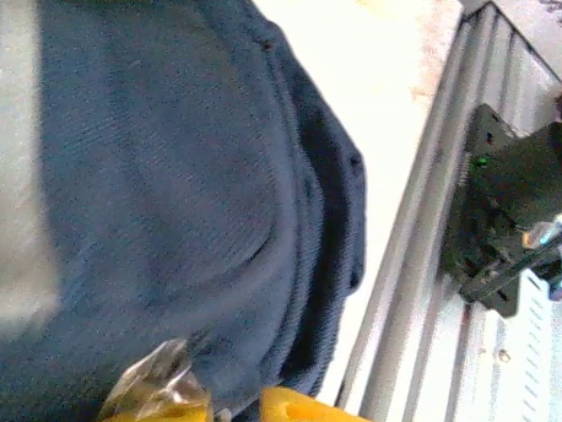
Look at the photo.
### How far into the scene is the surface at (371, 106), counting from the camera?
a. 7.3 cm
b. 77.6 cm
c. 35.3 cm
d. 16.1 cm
c.

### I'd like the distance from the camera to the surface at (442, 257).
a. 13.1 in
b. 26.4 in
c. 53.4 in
a.

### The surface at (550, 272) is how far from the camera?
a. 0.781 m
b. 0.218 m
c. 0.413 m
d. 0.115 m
c.

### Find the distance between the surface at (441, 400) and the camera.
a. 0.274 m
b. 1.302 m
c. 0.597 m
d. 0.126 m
a.

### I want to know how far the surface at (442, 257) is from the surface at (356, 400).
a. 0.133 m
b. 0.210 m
a.

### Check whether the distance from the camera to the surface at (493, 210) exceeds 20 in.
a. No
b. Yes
a.

